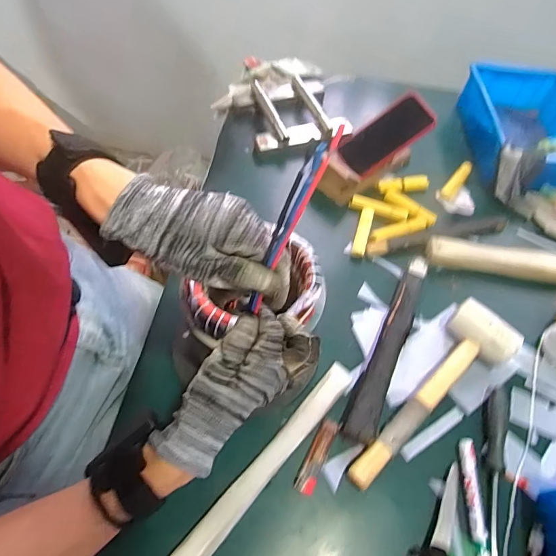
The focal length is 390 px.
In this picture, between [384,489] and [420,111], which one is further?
[420,111]

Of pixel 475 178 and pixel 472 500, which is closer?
pixel 472 500

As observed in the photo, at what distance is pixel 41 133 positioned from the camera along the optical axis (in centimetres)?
25.7

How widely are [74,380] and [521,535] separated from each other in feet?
1.666

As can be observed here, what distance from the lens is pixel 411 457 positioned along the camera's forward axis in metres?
0.472

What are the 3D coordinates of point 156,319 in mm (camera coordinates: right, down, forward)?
(-178, 61, 570)

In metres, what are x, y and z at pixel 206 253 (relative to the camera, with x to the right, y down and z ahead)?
(-0.048, -0.016, 0.259)

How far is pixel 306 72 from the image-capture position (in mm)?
836

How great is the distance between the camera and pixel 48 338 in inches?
12.89

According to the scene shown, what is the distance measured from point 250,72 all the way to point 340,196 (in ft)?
1.209

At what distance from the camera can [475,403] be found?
51.2cm

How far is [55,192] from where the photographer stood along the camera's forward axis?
264 mm

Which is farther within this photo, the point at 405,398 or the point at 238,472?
the point at 405,398

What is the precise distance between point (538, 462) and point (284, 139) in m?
0.621

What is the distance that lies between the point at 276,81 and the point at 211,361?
69.7cm

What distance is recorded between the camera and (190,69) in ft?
4.686

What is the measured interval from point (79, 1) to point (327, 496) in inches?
62.89

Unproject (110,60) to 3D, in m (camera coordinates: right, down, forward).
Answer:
(-0.604, -0.785, 1.399)

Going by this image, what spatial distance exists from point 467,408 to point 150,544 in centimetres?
40.7

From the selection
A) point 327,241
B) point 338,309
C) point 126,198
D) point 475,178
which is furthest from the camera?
point 475,178

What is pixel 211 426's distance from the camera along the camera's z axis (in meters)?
0.297

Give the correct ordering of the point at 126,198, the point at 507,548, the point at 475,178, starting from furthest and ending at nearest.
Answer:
the point at 475,178
the point at 507,548
the point at 126,198

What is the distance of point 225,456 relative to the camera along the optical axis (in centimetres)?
45.6
